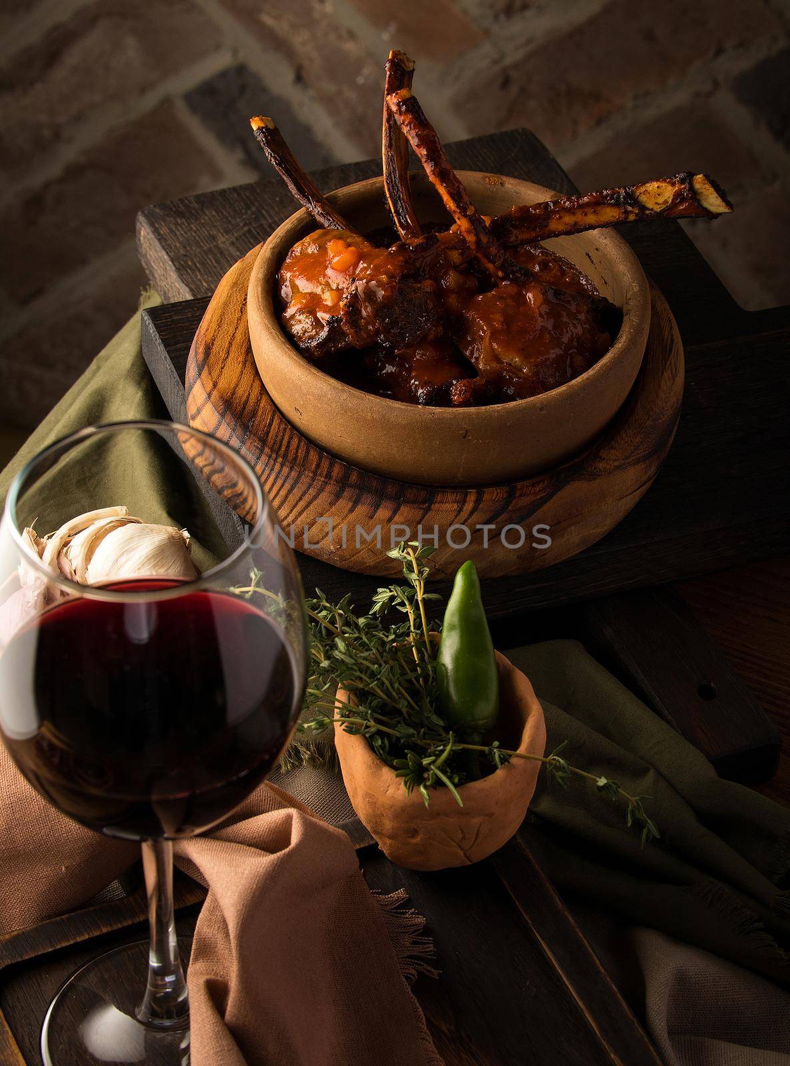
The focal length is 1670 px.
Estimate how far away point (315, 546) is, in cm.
74.5
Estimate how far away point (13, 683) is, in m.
0.51
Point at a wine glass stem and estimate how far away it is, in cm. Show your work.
Position in the image: (163, 943)
Opposite edges: (157, 840), (165, 1028)
Apparent span = sqrt((165 - 157)**2 + (1028 - 840)**2) = 188 px
Real span ~ 6.4 cm
Depth = focal length * real span / apparent span = 1670 * 6.4 / 188 = 56.9 cm
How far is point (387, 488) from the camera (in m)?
0.73
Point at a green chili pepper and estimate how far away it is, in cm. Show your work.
Position in the image: (468, 662)
Opposite edges: (464, 564), (471, 743)
Apparent span = sqrt((471 - 464)**2 + (743 - 564)**2) = 179 px
Real span ~ 6.5 cm
Depth = focal length * real span / apparent span = 1670 * 6.5 / 179 = 60.6 cm
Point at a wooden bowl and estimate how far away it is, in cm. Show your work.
Position in the image: (446, 426)
Opposite edges: (257, 362), (641, 360)
Apparent span = sqrt((641 - 257)**2 + (362 - 360)**2) = 384 px
Real span ~ 16.6 cm
Depth = focal length * real span / apparent span = 1670 * 16.6 / 384 = 72.2 cm
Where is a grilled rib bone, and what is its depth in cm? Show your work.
Position in the image: (612, 208)
Opposite edges: (489, 227), (723, 191)
Apparent span = sqrt((723 - 489)**2 + (227 - 191)**2) = 237 px
Real span ~ 10.6 cm
Depth = focal length * real span / apparent span = 1670 * 10.6 / 237 = 74.7 cm
